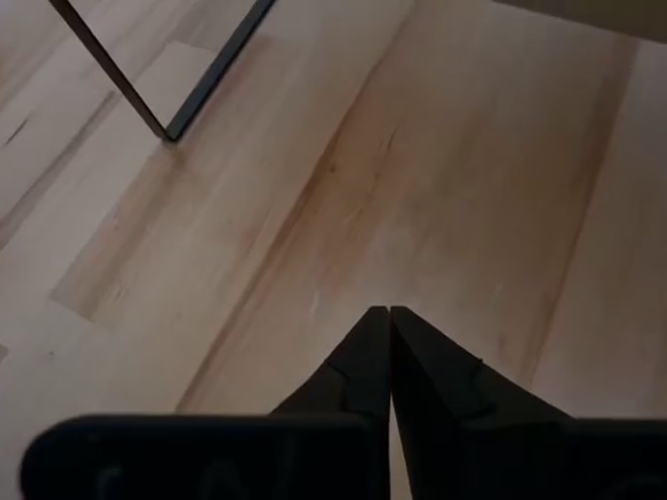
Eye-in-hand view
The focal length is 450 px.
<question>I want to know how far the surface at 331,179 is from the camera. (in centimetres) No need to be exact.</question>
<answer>Close to 25 centimetres.</answer>
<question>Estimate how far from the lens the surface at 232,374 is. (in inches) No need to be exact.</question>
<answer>The camera is 8 inches from the surface at 232,374.</answer>
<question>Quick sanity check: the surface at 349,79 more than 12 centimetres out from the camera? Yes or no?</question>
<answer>yes</answer>
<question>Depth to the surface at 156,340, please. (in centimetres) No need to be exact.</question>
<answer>Close to 22 centimetres.</answer>
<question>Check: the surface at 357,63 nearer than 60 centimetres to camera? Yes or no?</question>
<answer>yes</answer>
